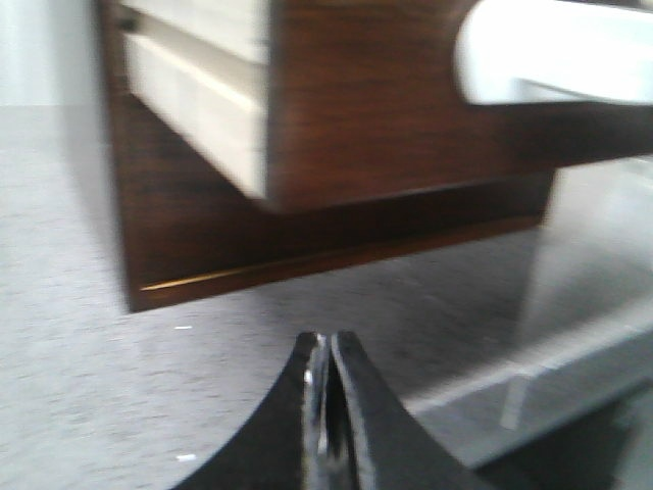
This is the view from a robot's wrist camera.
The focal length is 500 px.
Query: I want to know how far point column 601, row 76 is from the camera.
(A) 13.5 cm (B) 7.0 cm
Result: A
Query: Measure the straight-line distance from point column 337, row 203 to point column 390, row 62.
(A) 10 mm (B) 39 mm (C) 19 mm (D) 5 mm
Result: B
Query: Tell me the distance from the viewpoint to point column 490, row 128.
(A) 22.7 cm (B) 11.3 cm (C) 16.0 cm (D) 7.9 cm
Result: C
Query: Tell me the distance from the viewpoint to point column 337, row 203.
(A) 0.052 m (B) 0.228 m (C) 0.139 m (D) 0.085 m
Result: C
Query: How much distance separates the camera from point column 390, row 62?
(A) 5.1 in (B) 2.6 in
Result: A
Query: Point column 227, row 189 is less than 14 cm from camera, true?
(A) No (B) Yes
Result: A
